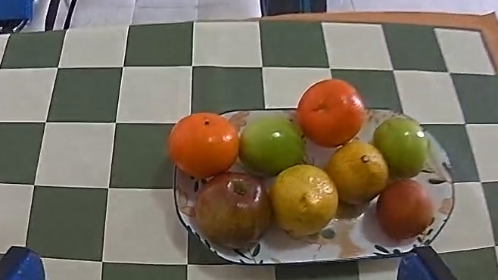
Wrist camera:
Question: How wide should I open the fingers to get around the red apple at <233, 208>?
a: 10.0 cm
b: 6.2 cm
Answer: b

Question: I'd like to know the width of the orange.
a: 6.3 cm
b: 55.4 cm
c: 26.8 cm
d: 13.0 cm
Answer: a

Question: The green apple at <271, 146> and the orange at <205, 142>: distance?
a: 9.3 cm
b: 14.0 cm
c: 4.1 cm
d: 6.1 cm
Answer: d

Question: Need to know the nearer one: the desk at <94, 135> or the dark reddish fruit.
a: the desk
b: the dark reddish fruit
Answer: b

